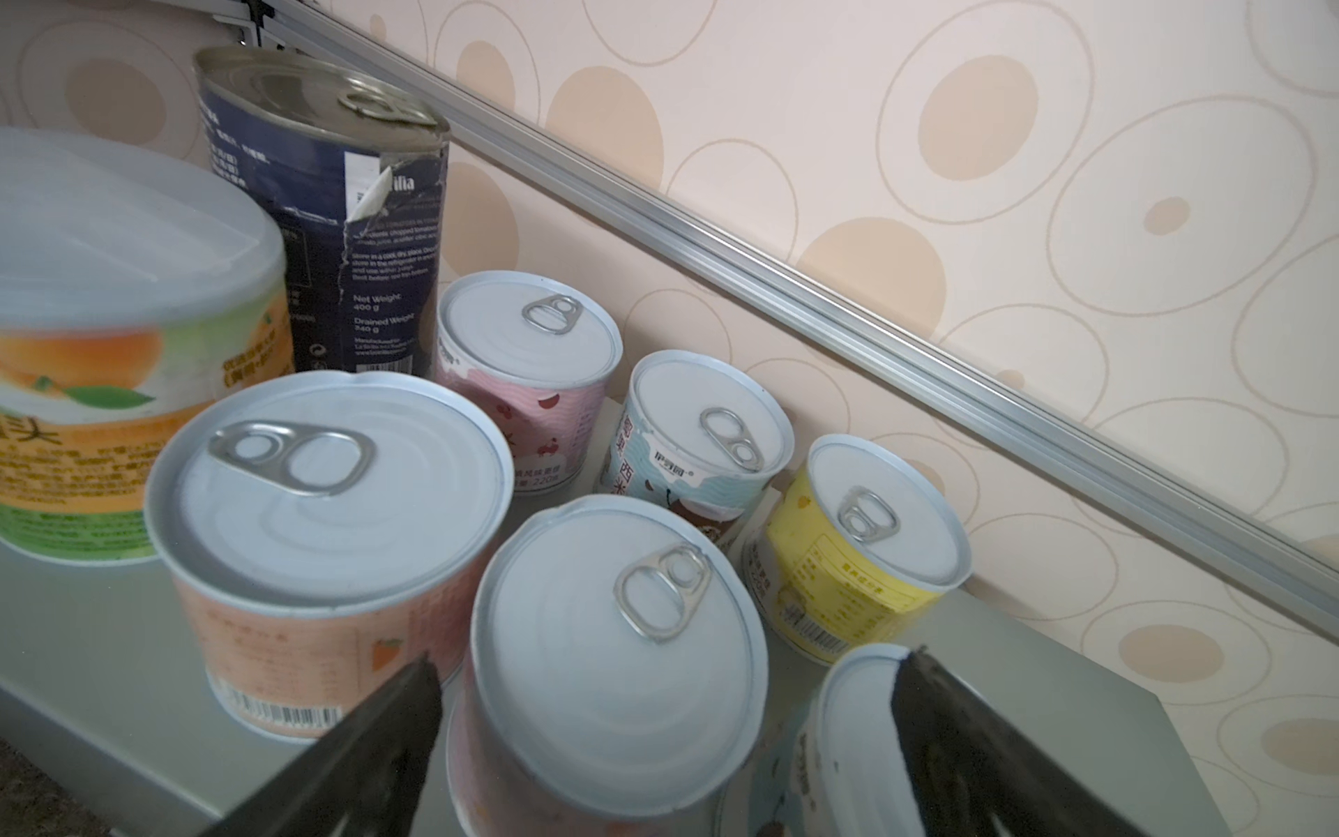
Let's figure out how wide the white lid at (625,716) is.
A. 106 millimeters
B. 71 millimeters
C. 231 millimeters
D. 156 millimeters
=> B
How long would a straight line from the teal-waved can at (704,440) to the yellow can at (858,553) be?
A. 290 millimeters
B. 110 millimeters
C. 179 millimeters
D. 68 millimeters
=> D
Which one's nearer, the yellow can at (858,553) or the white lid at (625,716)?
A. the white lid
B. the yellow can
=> A
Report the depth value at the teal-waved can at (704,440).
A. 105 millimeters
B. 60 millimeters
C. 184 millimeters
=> C
